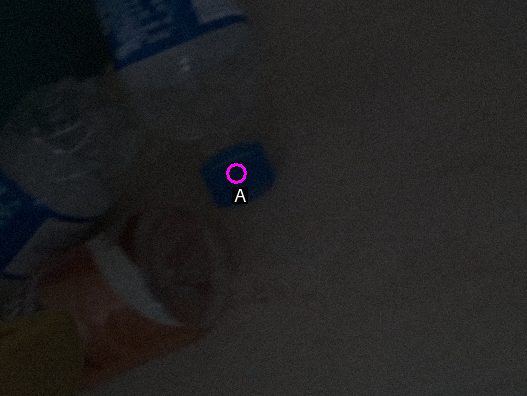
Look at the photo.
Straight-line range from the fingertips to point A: 4.9 in.
